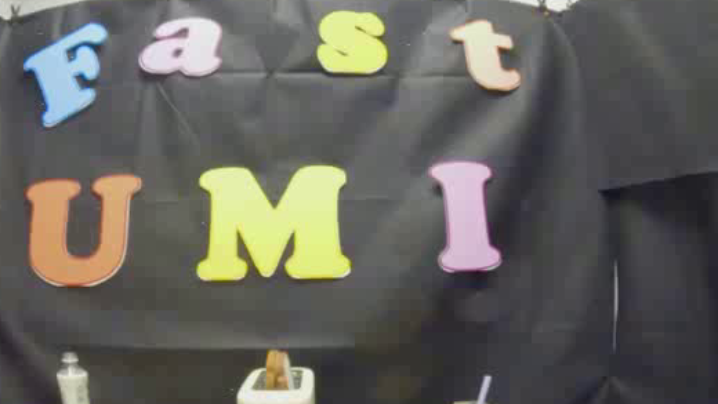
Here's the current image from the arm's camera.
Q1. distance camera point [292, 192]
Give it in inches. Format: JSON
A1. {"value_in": 40.6}

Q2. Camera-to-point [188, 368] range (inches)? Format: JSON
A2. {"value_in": 33.8}

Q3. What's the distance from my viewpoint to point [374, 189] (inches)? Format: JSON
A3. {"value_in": 41.6}

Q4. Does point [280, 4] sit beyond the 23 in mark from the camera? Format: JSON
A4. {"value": true}

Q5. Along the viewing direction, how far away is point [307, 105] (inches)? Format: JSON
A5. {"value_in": 43.5}

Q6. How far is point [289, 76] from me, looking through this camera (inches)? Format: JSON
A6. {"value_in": 44.1}

